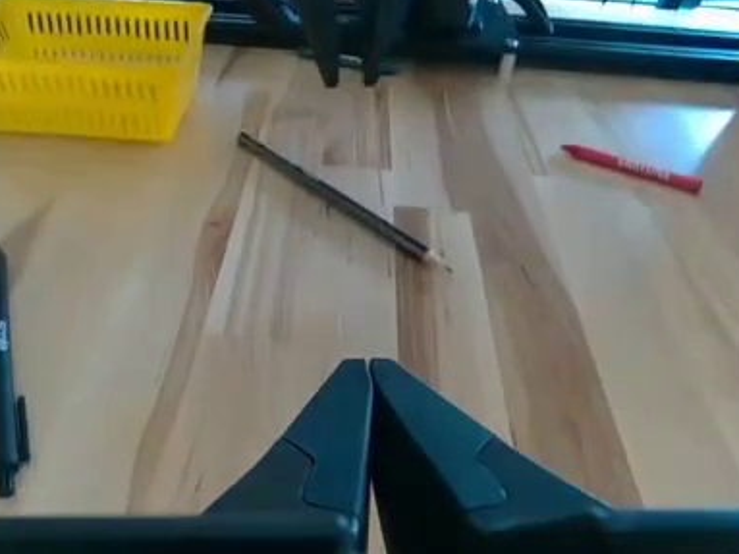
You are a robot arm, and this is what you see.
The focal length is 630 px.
For this image, determine the depth of the surface at (x=633, y=190).
1) 25 cm
2) 40 cm
3) 65 cm
2

What's the distance to the surface at (x=136, y=105) from the camera position?
1) 69 cm
2) 10 cm
3) 20 cm
4) 37 cm
4

What's the depth to the surface at (x=307, y=110)?
1) 44 cm
2) 17 cm
3) 28 cm
1

How much more remote from the camera is the surface at (x=435, y=103) than the surface at (x=628, y=221)?
1) 5 cm
2) 18 cm
3) 10 cm
3

At what distance from the camera does the surface at (x=396, y=74) appear?
1) 50 cm
2) 28 cm
1

depth from camera for the surface at (x=54, y=130)
1) 10 cm
2) 20 cm
3) 38 cm
3

Not the pixel distance, the real one: how far is the surface at (x=54, y=130) from the surface at (x=136, y=105)?
1) 1 cm
2) 2 cm
3) 3 cm
4) 6 cm
4

